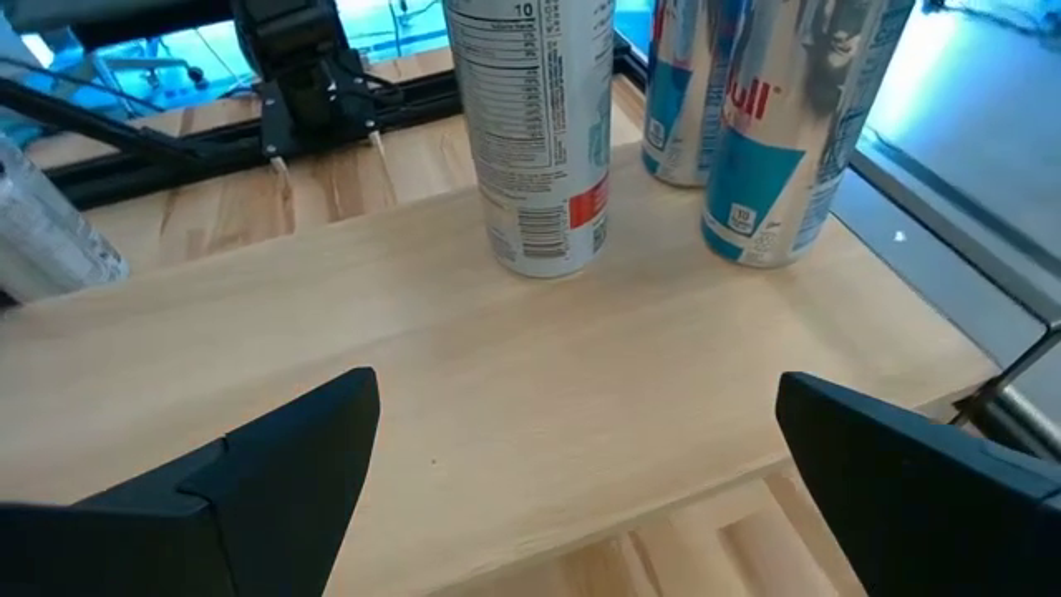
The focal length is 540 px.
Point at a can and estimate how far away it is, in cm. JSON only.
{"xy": [532, 47], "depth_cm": 16.6}
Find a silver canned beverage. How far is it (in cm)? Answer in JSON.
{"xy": [693, 24], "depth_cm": 22.3}
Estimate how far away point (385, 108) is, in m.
0.618
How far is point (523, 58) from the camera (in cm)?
16.9
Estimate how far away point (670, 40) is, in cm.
23.3
